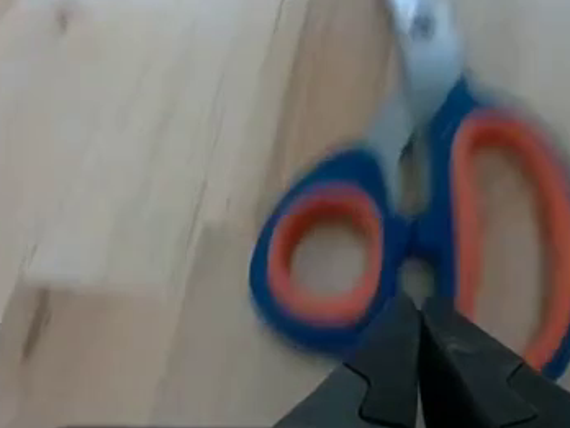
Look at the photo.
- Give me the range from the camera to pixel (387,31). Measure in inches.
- Approximately 7.1 inches.
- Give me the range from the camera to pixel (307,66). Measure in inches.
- Approximately 6.9 inches.
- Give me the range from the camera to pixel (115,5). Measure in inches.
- Approximately 8.0 inches.
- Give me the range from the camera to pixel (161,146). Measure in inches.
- Approximately 6.6 inches.
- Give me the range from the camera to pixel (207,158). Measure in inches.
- Approximately 6.4 inches.
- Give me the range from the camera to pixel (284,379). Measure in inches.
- Approximately 5.0 inches.
